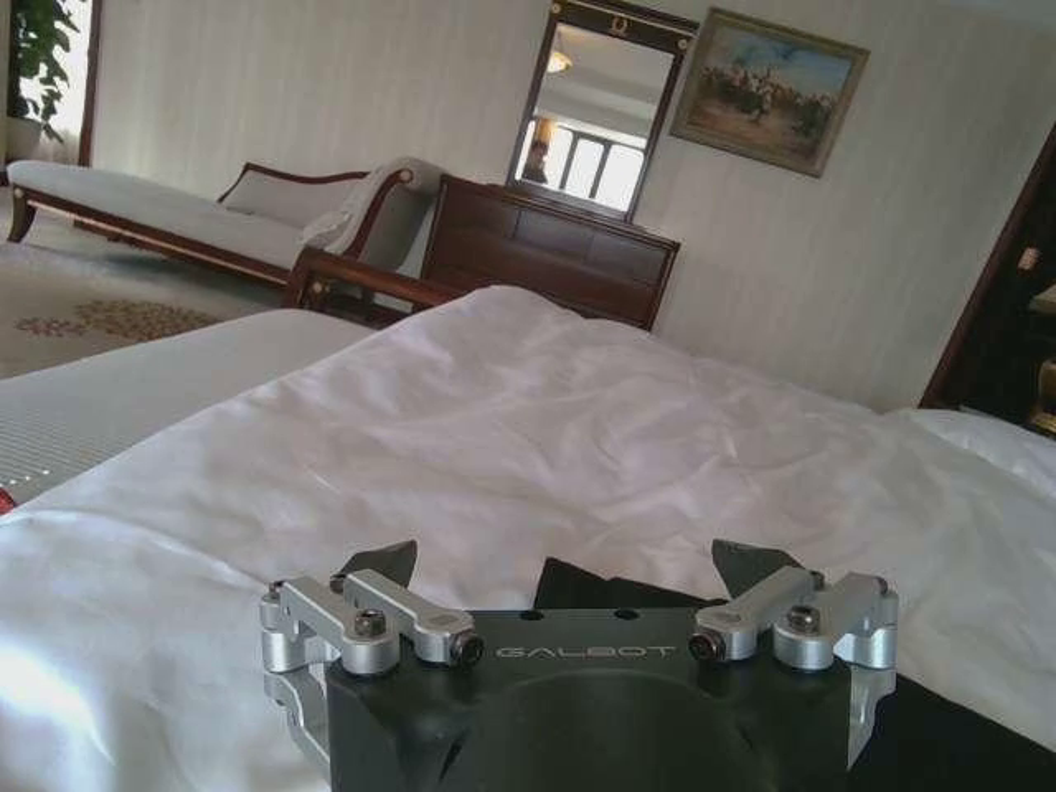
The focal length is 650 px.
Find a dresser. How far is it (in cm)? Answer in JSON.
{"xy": [603, 268], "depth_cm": 308.1}
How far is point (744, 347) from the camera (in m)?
3.57
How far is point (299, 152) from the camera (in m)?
3.54
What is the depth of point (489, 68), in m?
3.34
